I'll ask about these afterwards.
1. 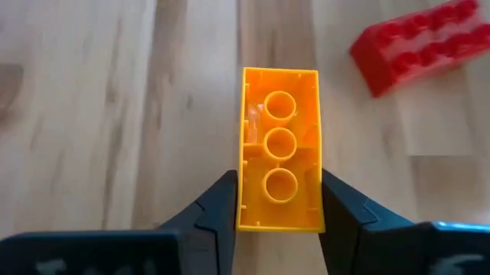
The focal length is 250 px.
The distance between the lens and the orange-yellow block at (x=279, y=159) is 91 mm.
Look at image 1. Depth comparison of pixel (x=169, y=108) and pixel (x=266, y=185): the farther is pixel (x=169, y=108).
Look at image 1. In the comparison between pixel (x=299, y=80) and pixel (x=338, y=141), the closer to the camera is pixel (x=299, y=80).
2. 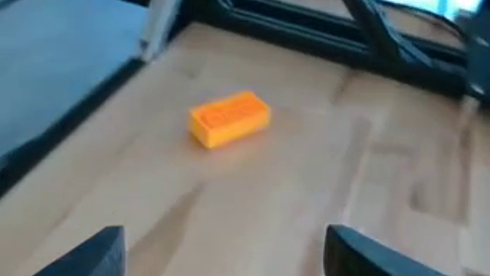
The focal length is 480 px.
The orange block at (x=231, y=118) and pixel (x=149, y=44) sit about 151 mm from each other.
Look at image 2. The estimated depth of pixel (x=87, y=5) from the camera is 2437 mm.
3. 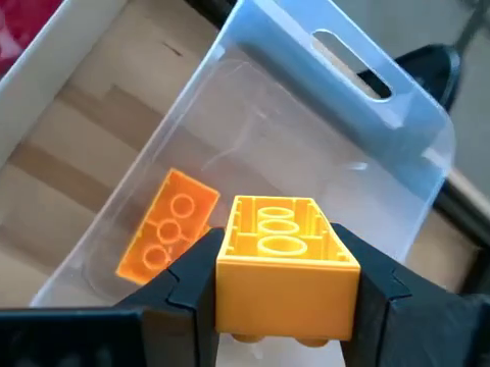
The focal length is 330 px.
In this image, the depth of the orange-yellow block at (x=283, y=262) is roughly 72 mm.
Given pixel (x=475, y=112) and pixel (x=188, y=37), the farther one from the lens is pixel (x=475, y=112).
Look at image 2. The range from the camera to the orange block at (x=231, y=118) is 402 mm.
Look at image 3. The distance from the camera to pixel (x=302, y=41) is 183 mm.
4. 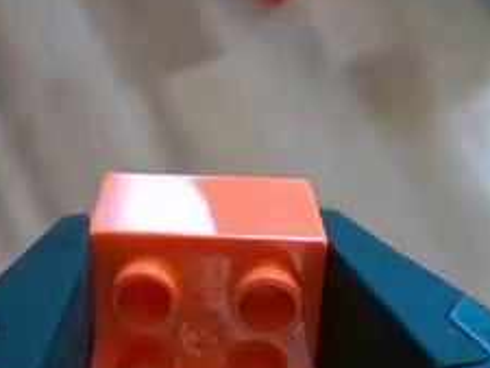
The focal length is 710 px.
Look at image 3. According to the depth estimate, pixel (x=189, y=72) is 213 mm from the camera.
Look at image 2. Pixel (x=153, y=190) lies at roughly 358 mm from the camera.
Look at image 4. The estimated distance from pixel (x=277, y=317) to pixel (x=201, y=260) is 12 mm.
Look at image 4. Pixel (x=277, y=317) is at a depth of 95 mm.
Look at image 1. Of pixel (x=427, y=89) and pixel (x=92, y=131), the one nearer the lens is pixel (x=92, y=131).
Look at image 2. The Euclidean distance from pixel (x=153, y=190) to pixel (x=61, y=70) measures 1785 mm.
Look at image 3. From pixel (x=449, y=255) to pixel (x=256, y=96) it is 225 mm.
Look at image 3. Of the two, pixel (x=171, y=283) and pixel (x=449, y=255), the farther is pixel (x=449, y=255).
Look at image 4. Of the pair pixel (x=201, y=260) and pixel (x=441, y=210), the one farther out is pixel (x=441, y=210).
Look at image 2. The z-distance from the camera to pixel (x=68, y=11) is 2369 mm.
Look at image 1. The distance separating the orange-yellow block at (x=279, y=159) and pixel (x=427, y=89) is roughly 111 mm.
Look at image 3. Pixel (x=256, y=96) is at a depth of 226 mm.
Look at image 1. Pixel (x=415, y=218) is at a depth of 122 mm.
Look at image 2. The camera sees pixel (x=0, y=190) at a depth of 333 mm.
